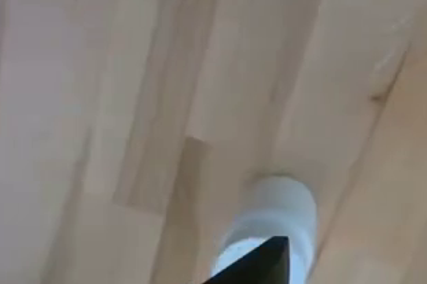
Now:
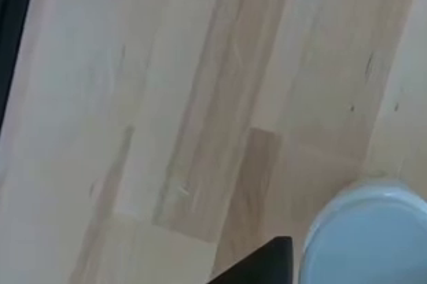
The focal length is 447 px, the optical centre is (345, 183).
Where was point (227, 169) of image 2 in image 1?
[168, 164]
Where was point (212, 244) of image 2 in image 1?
[159, 219]
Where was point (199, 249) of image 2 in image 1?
[149, 221]
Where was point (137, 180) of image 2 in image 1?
[99, 169]
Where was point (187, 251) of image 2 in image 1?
[141, 221]
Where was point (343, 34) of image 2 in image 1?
[255, 70]
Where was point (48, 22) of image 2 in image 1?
[11, 41]
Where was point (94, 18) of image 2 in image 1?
[51, 41]
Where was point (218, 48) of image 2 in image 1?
[157, 74]
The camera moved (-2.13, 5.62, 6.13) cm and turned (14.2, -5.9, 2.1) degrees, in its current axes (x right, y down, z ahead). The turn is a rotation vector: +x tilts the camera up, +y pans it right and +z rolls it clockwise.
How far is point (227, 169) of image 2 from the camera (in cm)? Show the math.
Same point in image 1: (168, 164)
Lens distortion: small
With the camera's turn undone = (168, 164) rotated by (-14.2, 5.9, -2.1) degrees = (218, 281)
Shift in y = 281 - 169 = 112 px
Pixels from centre = 281 - 183 = 98 px
Depth = (focal length * move down - pixels from centre * move ahead) / shift = (447 * 5.62 - 98 * 6.13) / 112 = (2512.14 - 600.74) / 112 = 1911.4 / 112 = 17.1 cm
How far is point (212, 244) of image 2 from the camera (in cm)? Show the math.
Same point in image 1: (159, 219)
Lens distortion: small
With the camera's turn undone = (159, 219) rotated by (-14.2, 5.9, -2.1) degrees = (206, 338)
Shift in y = 338 - 244 = 94 px
Pixels from centre = 338 - 183 = 155 px
Depth = (focal length * move down - pixels from centre * move ahead) / shift = (447 * 5.62 - 155 * 6.13) / 94 = (2512.14 - 950.15) / 94 = 1561.99 / 94 = 16.6 cm
